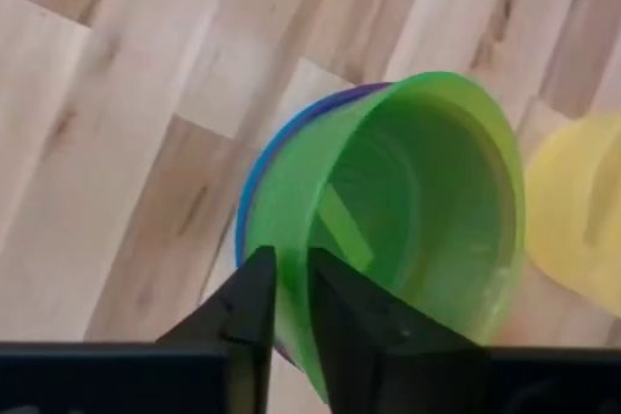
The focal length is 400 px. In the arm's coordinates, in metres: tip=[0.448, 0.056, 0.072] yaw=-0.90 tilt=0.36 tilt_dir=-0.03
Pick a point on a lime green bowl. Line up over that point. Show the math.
Lime green bowl: pixel (389, 188)
Spot straight below the gripper: (298, 266)
Error right in the picture ≈ 0.068 m
Error up in the picture ≈ 0.018 m
Picture right, in the arm's axes = (cos(yaw), sin(yaw)) = (cos(-0.90), sin(-0.90)) = (0.622, -0.783)
Picture up, in the arm's axes = (-sin(yaw), cos(yaw)) = (0.783, 0.622)
Move = error right * picture right + error up * picture up = 0.068 * (0.622, -0.783) + 0.018 * (0.783, 0.622) = (0.056, -0.042) m
Goal = tip + move = (0.448, 0.056) + (0.056, -0.042) = (0.504, 0.014) m
Distance to move = sqrt(0.056^2 + (-0.042)^2) = 0.070 m
Lined up before moving (within 0.02 m)? 0.070 >= 0.02, so no
